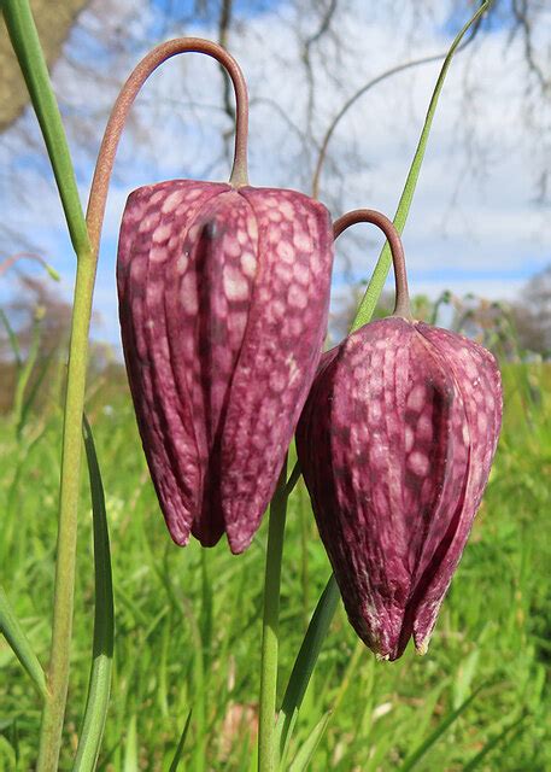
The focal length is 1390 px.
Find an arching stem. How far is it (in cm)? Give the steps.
Pixel: (83, 326)
Edges: (41, 766), (156, 48)
Span in pixels = √((156 - 41)² + (766 - 48)²) = 727 px
Real span ≈ 8.0 cm
Depth = focal length × real span / span in pixels = 1390 × 8.0 / 727 = 15.3 cm
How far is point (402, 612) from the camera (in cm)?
15.5
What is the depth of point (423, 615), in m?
0.157
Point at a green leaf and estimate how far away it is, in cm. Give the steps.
Pixel: (100, 621)
Edges: (86, 419), (93, 768)
Span in pixels = √((93 - 86)² + (768 - 419)²) = 349 px
Real span ≈ 4.0 cm
Depth = focal length × real span / span in pixels = 1390 × 4.0 / 349 = 15.9 cm
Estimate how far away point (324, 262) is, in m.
0.148
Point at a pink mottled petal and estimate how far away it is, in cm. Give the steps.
Pixel: (275, 351)
Edges: (239, 550), (300, 196)
Span in pixels = √((300 - 239)² + (550 - 196)²) = 359 px
Real span ≈ 3.8 cm
Depth = focal length × real span / span in pixels = 1390 × 3.8 / 359 = 14.7 cm
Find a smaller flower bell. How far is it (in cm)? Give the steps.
Pixel: (398, 463)
Edges: (391, 224), (391, 659)
Span in pixels = 659 - 224 = 435 px
Real span ≈ 4.8 cm
Depth = focal length × real span / span in pixels = 1390 × 4.8 / 435 = 15.3 cm
